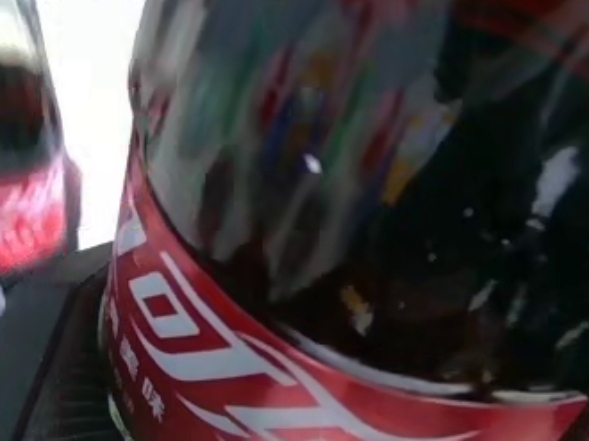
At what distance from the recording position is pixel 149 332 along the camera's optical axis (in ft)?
0.202

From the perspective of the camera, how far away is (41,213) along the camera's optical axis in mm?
229

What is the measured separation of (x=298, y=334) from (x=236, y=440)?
0.51 inches

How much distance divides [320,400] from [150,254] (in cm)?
1.8

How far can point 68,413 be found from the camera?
0.066 metres

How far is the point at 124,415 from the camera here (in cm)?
6.9

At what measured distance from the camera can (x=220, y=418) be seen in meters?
0.060

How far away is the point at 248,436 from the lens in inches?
2.34

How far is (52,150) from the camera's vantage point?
23.0 cm

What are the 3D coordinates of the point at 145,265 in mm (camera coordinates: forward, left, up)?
(60, 13, -4)

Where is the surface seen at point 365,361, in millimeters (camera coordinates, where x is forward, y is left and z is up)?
(54, -5, -11)

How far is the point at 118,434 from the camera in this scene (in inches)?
2.87

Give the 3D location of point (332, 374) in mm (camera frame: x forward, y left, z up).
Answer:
(54, -3, -12)

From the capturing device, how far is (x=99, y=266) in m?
0.076
